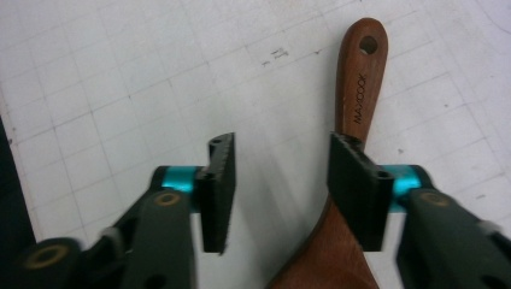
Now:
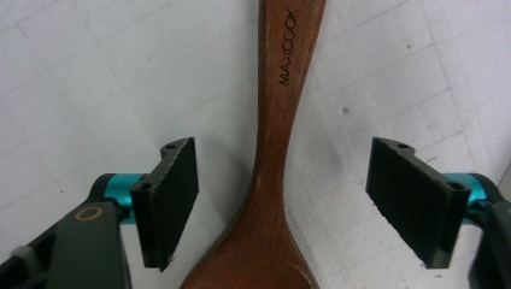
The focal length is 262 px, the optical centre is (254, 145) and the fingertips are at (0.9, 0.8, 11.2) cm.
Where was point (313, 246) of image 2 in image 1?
[380, 274]
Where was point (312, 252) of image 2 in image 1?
[379, 280]
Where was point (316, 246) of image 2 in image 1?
[382, 274]
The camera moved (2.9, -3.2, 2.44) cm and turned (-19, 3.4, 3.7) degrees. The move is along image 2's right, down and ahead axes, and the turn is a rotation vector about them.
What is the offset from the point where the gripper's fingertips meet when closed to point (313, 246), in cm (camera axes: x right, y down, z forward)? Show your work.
Match in image 1: (380, 274)
Lens distortion: small
With the camera's turn undone = (380, 274) rotated by (19, -3.4, -3.7) degrees = (355, 170)
Shift in y = 170 - 246 = -76 px
Pixels from centre = 170 - 145 = 25 px
Depth = (focal length * move down - pixels from centre * move ahead) / shift = (262 * (-3.2) - 25 * 2.44) / (-76) = (-838.4 - 61) / (-76) = -899.4 / (-76) = 11.8 cm
Right of the camera = (x - centre x) * depth / focal length = (313 - 254) * 11.8 / 262 = 2.7 cm
Down from the camera = (y - centre y) * depth / focal length = (246 - 145) * 11.8 / 262 = 4.5 cm
From the fingertips = (right, down, depth) - fingertips = (2.7, 4.5, 11.8) - (0.9, 0.8, 11.2) = (1.8, 3.7, 0.6) cm
If I closed now, would that point be between the fingertips? no
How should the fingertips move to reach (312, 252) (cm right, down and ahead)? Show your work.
Match in image 1: (379, 280)
Lens distortion: small
With the camera's turn undone = (379, 280) rotated by (19, -3.4, -3.7) degrees = (354, 175)
Shift in y = 175 - 252 = -77 px
Pixels from centre = 175 - 145 = 30 px
Depth = (focal length * move down - pixels from centre * move ahead) / shift = (262 * (-3.2) - 30 * 2.44) / (-77) = (-838.4 - 73.2) / (-77) = -911.6 / (-77) = 11.8 cm
Right of the camera = (x - centre x) * depth / focal length = (312 - 254) * 11.8 / 262 = 2.6 cm
Down from the camera = (y - centre y) * depth / focal length = (252 - 145) * 11.8 / 262 = 4.8 cm
From the fingertips = (right, down, depth) - fingertips = (2.6, 4.8, 11.8) - (0.9, 0.8, 11.2) = (1.7, 4.0, 0.6) cm
If I closed now, would that point be between the fingertips? no
